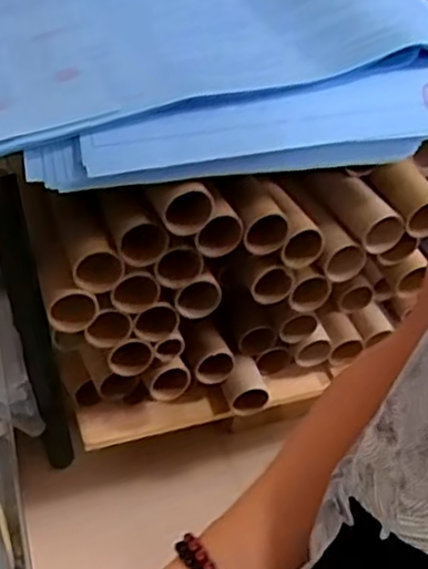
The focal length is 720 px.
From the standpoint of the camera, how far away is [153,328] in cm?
128.6

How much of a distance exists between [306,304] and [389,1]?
0.554m

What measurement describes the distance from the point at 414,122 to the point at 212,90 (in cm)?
35.6

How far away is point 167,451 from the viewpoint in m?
1.784

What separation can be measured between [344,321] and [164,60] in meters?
0.728

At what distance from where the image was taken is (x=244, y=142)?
1.055m

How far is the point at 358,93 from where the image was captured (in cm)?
110.1

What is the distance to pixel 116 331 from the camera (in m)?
1.268

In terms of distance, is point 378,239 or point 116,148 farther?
point 378,239

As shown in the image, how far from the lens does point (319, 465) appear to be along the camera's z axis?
0.467 meters

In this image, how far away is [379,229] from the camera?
1.321 meters

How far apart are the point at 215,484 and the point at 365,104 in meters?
1.056

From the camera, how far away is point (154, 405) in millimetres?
1493

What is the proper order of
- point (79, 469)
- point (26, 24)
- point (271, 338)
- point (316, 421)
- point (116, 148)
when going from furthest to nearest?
1. point (79, 469)
2. point (271, 338)
3. point (26, 24)
4. point (116, 148)
5. point (316, 421)

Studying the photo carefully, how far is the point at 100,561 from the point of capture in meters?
1.711

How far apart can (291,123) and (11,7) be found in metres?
0.646

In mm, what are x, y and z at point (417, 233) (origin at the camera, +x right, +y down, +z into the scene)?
(366, -93, 1318)

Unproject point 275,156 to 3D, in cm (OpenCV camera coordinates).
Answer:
(9.2, -19.3, 108.4)

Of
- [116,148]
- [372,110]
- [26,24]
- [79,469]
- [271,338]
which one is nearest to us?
[116,148]

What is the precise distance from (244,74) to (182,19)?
227 mm

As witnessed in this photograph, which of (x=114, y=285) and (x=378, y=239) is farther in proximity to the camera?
(x=378, y=239)

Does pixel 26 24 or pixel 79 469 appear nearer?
pixel 26 24

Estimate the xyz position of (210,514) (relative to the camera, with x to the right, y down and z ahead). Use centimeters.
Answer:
(-1.1, 56.9, 178.6)
